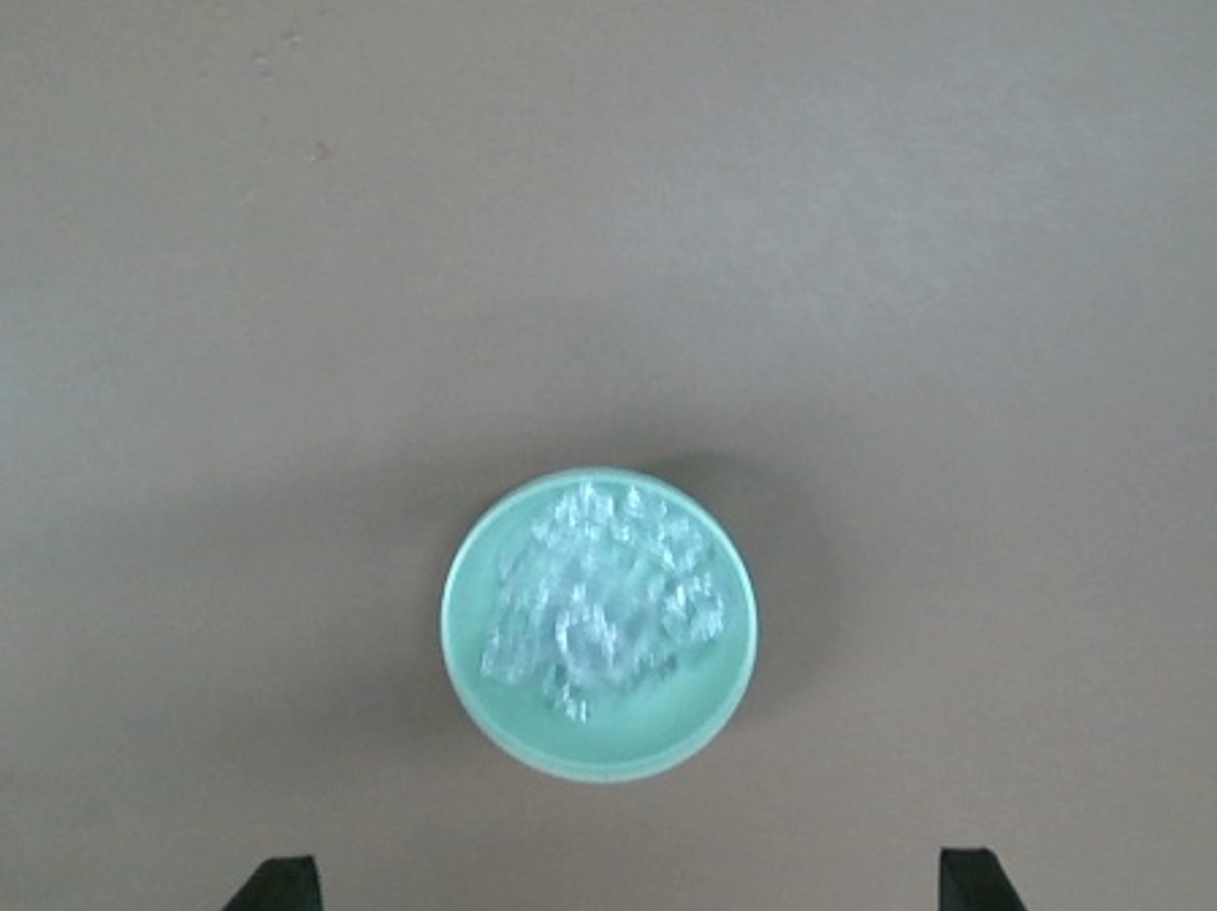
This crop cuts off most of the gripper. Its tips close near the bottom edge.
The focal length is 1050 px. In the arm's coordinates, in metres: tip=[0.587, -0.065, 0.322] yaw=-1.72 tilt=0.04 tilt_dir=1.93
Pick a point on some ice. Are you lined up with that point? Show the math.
Ice: pixel (608, 600)
Going straight down, the gripper lands at: (691, 533)
Error right in the image ≈ -0.038 m
Error up in the image ≈ -0.031 m
Image right, in the arm's axes = (cos(yaw), sin(yaw)) = (cos(-1.72), sin(-1.72)) = (-0.149, -0.989)
Image up, in the arm's axes = (-sin(yaw), cos(yaw)) = (0.989, -0.149)
Move = error right × image right + error up × image up = -0.038 × (-0.149, -0.989) + (-0.031) × (0.989, -0.149) = (-0.025, 0.042) m
New position = tip + move = (0.587, -0.065) + (-0.025, 0.042) = (0.562, -0.023) m
Distance to move = √((-0.025)² + 0.042²) = 0.049 m
Lined up (within 0.02 m)? 0.049 ≥ 0.02, so no
